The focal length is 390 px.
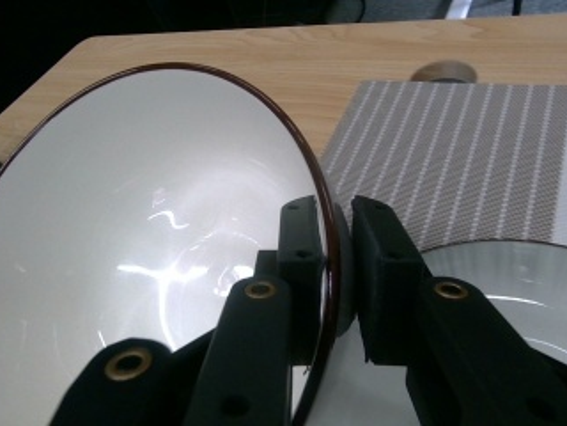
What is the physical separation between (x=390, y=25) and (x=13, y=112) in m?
0.49

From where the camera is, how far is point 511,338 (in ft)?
0.18

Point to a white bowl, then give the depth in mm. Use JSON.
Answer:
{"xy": [133, 240], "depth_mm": 163}

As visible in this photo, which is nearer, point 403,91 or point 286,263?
point 286,263

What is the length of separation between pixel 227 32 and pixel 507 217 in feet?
1.25

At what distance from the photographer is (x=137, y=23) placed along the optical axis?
4.246ft

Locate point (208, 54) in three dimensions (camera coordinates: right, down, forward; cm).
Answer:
(-8.6, -18.2, 44.2)

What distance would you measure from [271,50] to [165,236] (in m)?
0.30

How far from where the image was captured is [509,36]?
11.78 inches

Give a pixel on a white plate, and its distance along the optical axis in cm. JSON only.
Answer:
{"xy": [541, 293], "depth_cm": 16.6}

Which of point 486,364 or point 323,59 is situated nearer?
point 486,364

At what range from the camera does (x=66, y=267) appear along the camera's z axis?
0.16 m

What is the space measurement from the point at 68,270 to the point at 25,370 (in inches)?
1.51

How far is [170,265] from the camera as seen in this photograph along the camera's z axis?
6.48 inches

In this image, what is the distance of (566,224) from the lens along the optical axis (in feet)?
0.65

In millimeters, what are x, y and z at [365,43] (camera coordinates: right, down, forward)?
(77, -158, 356)

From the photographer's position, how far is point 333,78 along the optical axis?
0.34m

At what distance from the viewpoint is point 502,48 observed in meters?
0.29

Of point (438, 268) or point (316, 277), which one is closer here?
point (316, 277)

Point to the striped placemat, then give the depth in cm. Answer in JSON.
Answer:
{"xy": [488, 151], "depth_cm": 24.1}
